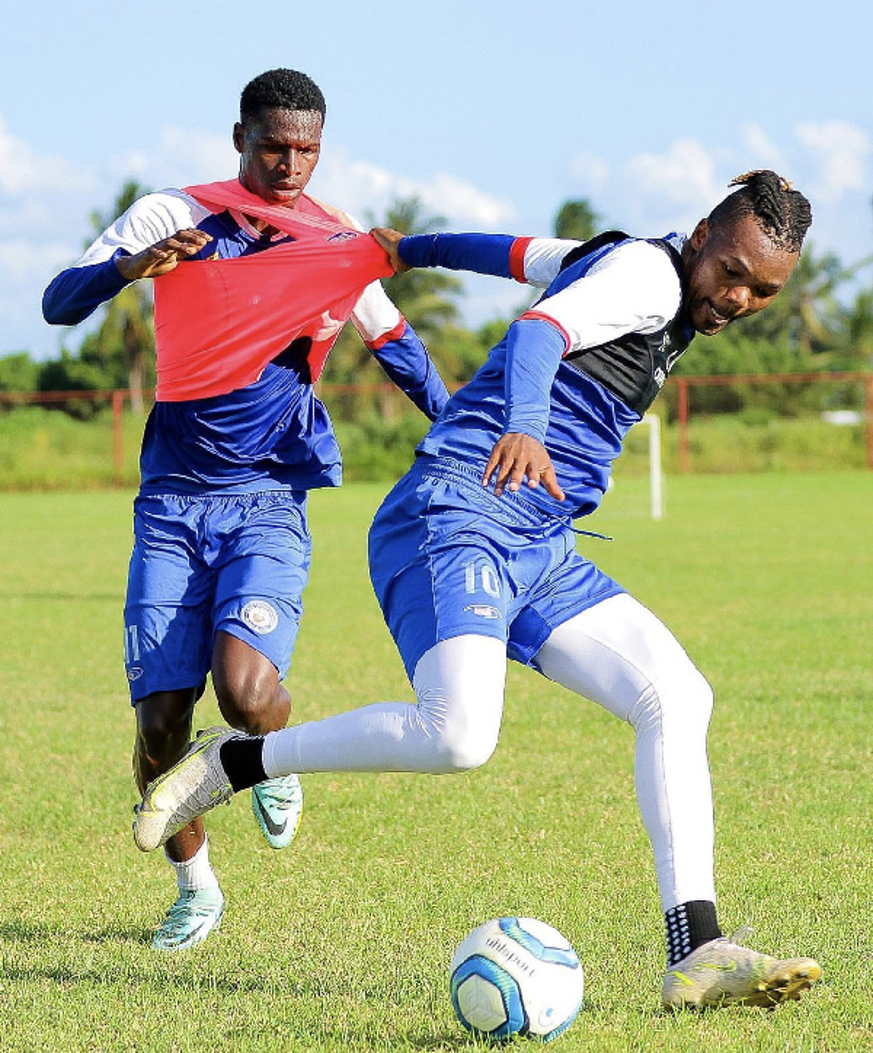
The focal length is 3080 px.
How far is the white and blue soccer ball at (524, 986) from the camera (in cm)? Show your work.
Endpoints: (449, 979), (584, 979)
Actual span ~ 32.7 cm
Apparent span = 584 - 449 = 135 px
Distance from the camera = focal length * actual span / apparent span = 3080 * 32.7 / 135 = 746.0 cm
